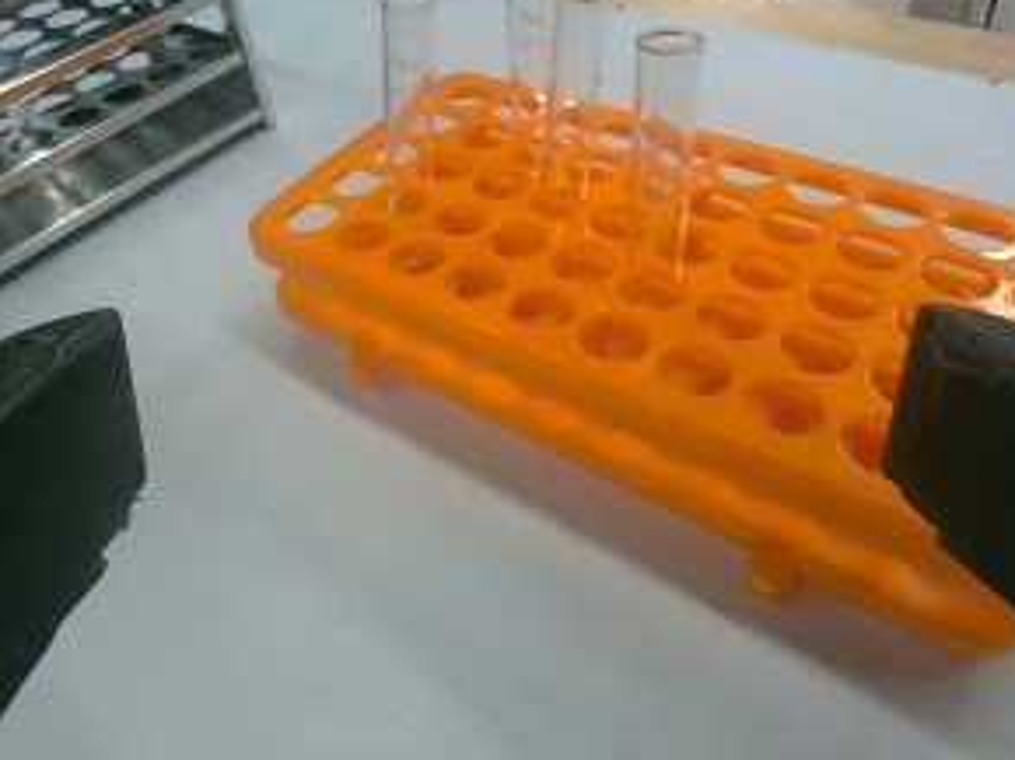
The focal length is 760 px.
<question>Which horizontal direction should the test tube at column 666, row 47 be moved so that it is in the centre of the image, not off to one side?</question>
<answer>left</answer>
<question>Is the test tube too wide to grasp if the fingers open to 3.3 centimeters?</question>
<answer>no</answer>
<question>Vertically in the image, from the orange plastic rack at column 712, row 394 to the test tube: up or down?</question>
<answer>up</answer>
